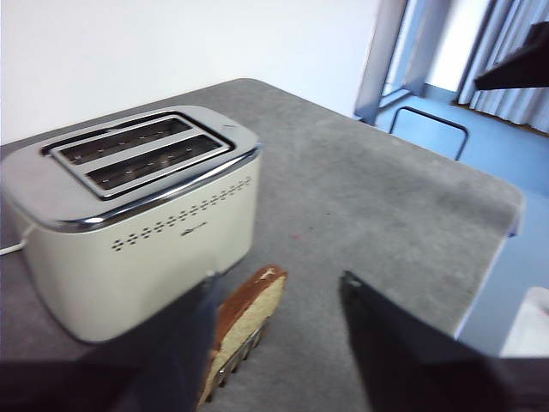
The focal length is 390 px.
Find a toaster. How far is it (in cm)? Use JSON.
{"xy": [129, 232], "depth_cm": 33.8}
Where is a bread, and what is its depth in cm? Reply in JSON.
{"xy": [250, 312], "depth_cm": 32.4}
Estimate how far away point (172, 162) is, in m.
0.401
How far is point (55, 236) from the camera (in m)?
0.309
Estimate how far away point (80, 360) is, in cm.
6.8
